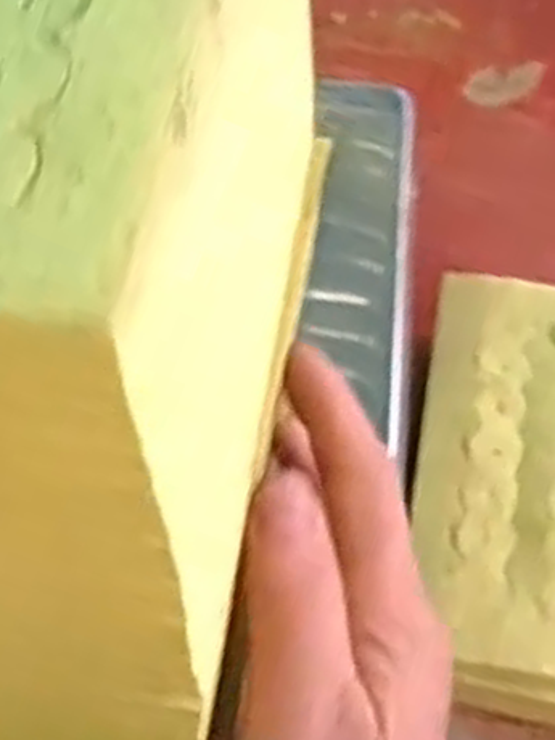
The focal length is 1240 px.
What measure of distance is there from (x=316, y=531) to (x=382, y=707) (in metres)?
0.044

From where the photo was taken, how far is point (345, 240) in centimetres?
46.7

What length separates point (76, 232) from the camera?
17.7 cm

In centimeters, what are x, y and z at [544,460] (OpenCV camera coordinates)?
(10.0, 3.4, 46.5)

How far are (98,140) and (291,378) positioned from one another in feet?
0.559

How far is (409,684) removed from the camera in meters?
0.301

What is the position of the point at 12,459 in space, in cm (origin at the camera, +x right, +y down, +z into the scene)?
(-4.2, 1.4, 20.0)

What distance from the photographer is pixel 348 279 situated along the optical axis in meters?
0.459

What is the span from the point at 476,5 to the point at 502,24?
0.064 ft

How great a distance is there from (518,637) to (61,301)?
30.1cm

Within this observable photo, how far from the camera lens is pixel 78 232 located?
17.7cm

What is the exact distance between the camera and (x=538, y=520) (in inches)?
17.90

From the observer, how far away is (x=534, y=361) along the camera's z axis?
0.484 metres

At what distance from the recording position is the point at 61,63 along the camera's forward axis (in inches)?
7.64

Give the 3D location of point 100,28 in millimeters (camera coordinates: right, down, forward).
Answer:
(-28, -55, 196)

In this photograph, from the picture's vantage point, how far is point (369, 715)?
0.289 metres
